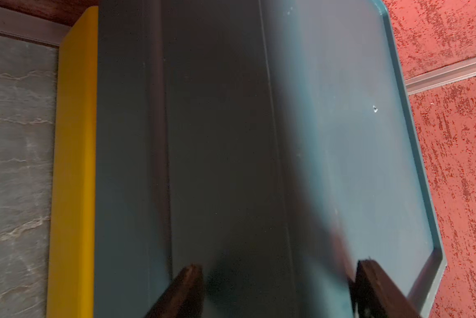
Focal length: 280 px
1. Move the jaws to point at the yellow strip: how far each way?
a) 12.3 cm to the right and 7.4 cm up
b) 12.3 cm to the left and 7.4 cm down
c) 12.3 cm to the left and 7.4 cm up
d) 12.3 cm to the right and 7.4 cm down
b)
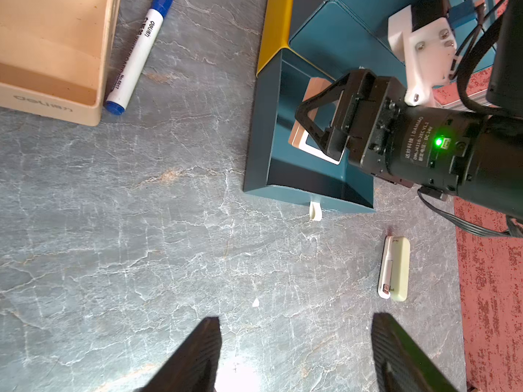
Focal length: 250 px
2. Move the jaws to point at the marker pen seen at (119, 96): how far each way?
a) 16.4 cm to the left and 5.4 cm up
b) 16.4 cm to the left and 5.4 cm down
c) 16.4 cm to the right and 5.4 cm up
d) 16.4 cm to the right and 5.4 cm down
a)
